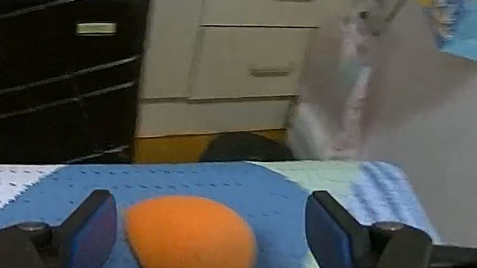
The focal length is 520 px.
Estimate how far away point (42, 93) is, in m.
0.72
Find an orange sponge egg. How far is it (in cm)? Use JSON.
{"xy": [191, 248], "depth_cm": 18.0}
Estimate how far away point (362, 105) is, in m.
1.07
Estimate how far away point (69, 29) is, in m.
0.68
